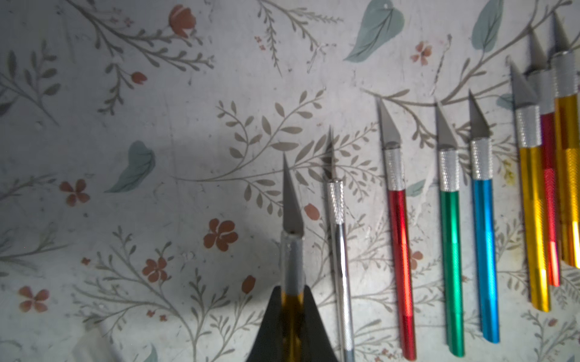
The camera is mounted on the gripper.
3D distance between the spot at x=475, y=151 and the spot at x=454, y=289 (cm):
7.1
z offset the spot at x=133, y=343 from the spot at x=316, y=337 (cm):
3.9
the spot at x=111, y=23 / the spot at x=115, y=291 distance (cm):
11.6
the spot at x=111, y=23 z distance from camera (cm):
8.7
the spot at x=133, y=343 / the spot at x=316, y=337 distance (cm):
10.2
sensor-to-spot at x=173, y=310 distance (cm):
10.4
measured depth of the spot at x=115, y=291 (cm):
10.0
